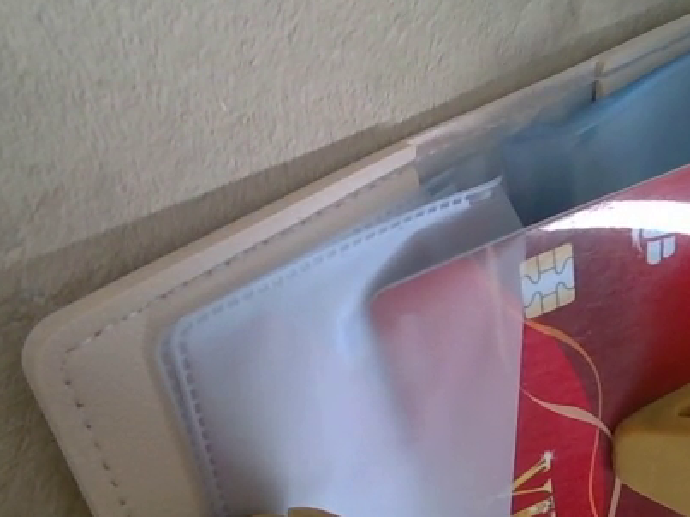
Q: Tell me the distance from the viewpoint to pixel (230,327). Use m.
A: 0.080
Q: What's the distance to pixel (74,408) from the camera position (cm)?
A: 7.1
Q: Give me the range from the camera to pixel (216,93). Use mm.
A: 77
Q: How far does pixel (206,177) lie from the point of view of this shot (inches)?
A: 3.1
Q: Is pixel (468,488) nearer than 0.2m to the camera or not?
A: yes
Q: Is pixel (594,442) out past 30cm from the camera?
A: no
